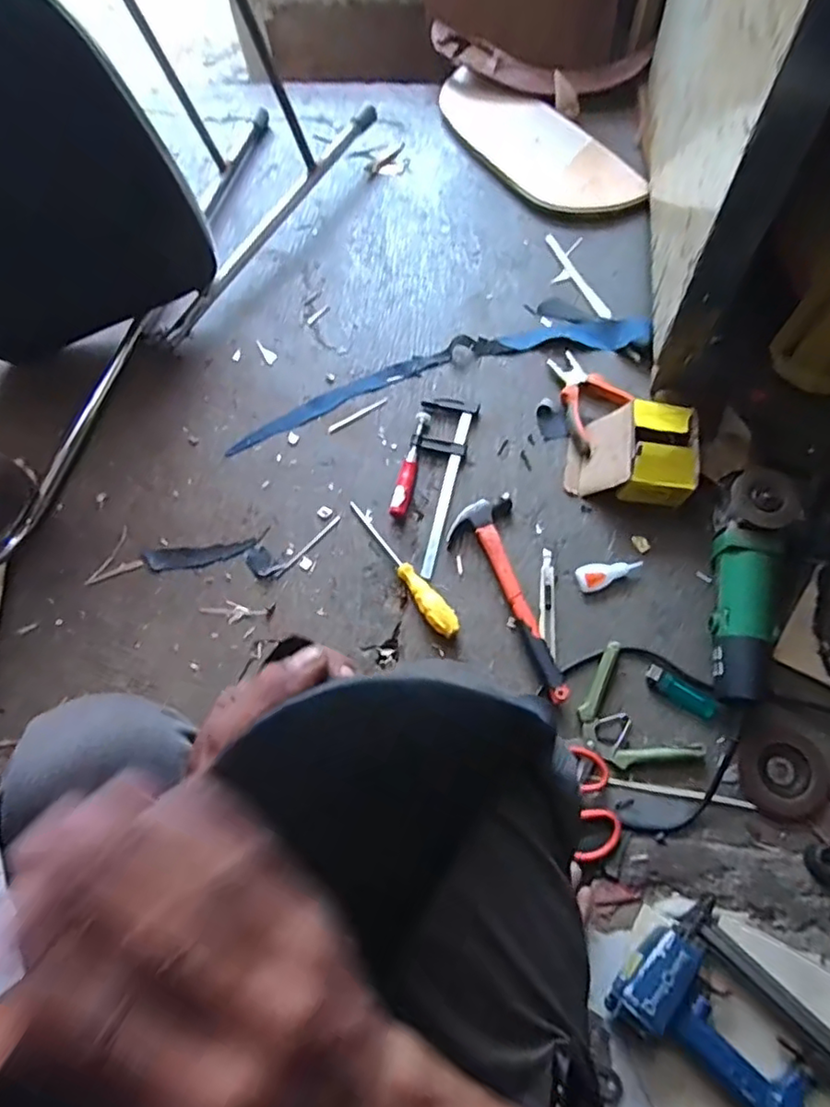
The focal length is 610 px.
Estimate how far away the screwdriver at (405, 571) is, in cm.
77.3
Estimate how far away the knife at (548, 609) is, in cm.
75.5
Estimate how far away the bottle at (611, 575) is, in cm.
75.8
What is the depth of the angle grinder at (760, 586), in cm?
70.5
